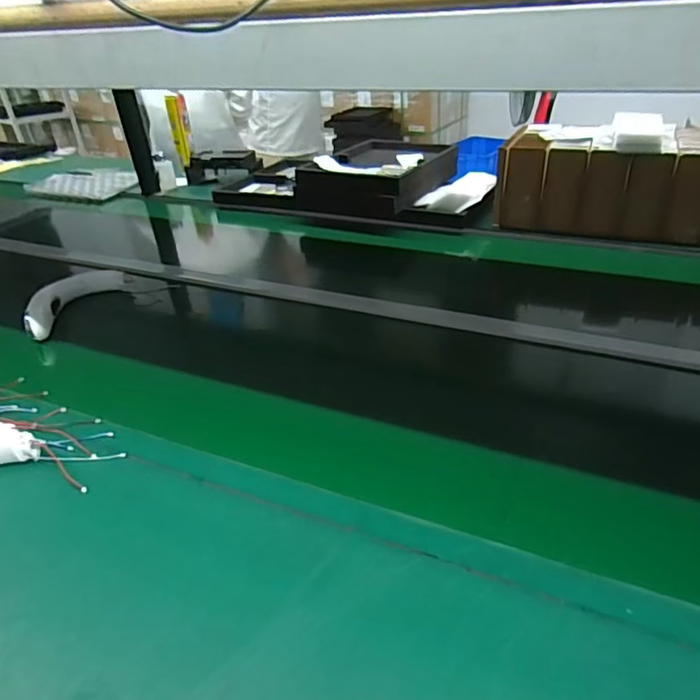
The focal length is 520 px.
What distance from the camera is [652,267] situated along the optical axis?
1.159 m

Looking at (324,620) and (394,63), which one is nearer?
(394,63)

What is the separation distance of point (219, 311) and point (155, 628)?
1724 millimetres

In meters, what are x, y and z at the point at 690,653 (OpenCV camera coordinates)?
(0.267, 0.238, 0.391)

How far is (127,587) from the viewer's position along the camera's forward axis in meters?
0.496

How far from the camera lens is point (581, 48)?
0.913 feet

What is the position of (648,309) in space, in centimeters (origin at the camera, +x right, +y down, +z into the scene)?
(71.1, -9.7, 121.2)

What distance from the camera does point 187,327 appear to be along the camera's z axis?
1.944 m

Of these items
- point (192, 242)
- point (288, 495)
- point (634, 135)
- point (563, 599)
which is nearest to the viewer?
point (563, 599)

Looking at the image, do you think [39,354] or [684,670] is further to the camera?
[39,354]

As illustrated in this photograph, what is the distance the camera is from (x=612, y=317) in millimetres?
1254

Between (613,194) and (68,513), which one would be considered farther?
(613,194)

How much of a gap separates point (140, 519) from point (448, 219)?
39.00 inches

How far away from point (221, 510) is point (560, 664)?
35.2cm

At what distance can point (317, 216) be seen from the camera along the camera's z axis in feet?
4.641

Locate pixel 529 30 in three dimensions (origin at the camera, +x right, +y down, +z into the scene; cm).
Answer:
(9.8, -17.4, 28.6)

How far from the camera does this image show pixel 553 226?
47.72 inches

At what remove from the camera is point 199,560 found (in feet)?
1.686

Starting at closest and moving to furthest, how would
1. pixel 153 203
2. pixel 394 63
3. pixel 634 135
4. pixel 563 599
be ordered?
pixel 394 63, pixel 563 599, pixel 634 135, pixel 153 203

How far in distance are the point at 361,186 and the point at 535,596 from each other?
3.430 ft

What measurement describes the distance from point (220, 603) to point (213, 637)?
0.099ft

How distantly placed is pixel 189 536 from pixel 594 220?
42.39 inches

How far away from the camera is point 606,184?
3.700 ft
